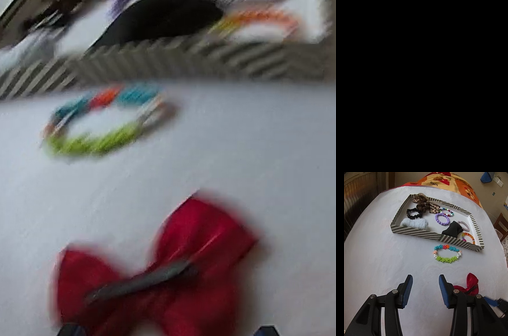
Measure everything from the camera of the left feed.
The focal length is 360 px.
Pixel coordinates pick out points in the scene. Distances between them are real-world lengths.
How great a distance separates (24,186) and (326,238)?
0.20m

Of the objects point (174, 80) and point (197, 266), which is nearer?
point (197, 266)

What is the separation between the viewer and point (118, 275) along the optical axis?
0.17 m

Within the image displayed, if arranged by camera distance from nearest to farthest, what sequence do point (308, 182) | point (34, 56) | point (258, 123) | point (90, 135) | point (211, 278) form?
point (211, 278) → point (308, 182) → point (258, 123) → point (90, 135) → point (34, 56)

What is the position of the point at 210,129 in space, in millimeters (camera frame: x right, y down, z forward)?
(25, -24, 216)

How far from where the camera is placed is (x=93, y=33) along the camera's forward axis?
1.054 ft

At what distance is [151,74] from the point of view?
0.25 metres

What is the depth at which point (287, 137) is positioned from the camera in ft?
0.65

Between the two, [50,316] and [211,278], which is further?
[50,316]

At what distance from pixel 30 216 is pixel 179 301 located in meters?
0.13

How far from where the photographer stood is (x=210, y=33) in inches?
10.43

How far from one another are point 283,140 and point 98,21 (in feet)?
0.76

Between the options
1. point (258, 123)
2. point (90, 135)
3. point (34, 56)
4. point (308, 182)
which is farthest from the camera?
point (34, 56)

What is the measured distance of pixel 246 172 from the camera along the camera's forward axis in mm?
192

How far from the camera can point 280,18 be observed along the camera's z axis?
249mm

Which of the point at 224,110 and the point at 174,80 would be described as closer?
the point at 224,110

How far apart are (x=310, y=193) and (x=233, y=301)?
71 mm

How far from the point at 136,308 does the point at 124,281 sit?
14mm

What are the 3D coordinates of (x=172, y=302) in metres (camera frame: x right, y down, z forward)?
(0.002, 0.060, 0.150)

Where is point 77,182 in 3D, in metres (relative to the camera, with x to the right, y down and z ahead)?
(-0.059, 0.008, 0.226)

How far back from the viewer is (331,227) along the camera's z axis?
0.16 metres

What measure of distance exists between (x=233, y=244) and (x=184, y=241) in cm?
2.4

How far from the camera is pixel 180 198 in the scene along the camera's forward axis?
19.6 cm
